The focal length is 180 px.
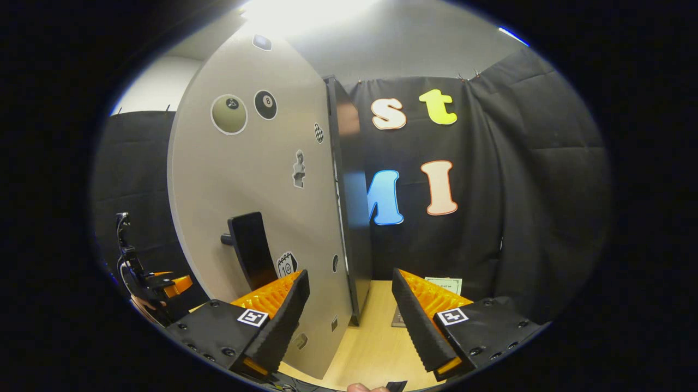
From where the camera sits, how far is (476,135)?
705mm

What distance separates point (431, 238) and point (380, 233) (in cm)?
27.1

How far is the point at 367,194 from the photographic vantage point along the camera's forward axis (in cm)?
88.2

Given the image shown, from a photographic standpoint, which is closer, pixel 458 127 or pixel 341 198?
pixel 341 198

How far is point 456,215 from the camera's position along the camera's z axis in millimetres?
771

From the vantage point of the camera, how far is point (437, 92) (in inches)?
30.83

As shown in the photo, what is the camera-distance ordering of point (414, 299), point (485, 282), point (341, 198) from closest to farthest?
point (414, 299) → point (341, 198) → point (485, 282)

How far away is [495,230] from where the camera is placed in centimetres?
63.6

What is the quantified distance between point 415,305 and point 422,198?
2.668ft

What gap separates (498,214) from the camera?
0.636 m

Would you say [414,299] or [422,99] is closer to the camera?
[414,299]

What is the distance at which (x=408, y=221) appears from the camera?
843mm

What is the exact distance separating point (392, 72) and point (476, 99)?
1.914ft

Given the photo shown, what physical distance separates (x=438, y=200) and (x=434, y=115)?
21.69 inches

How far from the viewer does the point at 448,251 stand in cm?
78.1

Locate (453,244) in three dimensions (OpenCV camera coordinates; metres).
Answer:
(0.539, 0.259, 0.773)

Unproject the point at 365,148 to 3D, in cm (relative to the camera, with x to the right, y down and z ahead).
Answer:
(8.3, -30.8, 88.4)

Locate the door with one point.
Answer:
(257, 218)

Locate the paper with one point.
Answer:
(444, 284)
